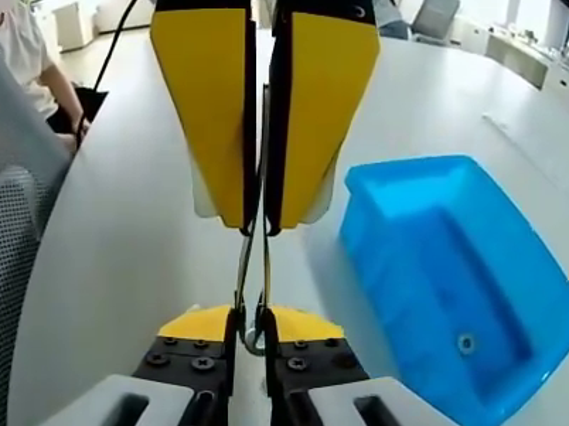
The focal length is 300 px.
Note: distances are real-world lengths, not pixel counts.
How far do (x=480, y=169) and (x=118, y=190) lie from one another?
0.955 feet

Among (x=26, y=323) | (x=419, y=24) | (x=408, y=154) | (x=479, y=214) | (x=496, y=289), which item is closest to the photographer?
(x=26, y=323)

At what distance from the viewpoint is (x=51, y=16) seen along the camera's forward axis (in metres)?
1.957

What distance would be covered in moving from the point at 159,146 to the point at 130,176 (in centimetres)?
4.9

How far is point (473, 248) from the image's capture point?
20.4cm

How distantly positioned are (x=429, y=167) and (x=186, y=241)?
0.585 feet

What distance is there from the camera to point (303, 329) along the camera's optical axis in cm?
9.2

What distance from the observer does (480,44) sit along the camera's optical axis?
2154 mm

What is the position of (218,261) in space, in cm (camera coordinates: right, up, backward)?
(-4.1, -3.1, -18.7)

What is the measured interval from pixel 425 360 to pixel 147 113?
0.347 m

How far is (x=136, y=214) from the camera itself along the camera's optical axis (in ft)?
0.672

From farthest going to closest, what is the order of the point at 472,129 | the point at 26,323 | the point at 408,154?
the point at 472,129, the point at 408,154, the point at 26,323

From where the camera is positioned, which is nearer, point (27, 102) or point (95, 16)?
point (27, 102)

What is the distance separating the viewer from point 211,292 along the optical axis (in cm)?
17.1

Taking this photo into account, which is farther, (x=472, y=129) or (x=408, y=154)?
(x=472, y=129)

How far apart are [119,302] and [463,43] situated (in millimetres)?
3621

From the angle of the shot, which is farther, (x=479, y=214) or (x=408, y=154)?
(x=408, y=154)

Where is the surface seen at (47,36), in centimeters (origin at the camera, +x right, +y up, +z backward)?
(-239.7, 173.3, -191.7)

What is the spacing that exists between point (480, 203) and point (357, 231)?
111 millimetres

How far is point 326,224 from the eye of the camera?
21.8 cm

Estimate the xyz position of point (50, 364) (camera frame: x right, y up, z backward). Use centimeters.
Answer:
(-12.8, -9.4, -11.6)

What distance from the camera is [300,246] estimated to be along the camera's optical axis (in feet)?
0.660

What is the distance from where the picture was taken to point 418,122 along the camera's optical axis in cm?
34.8
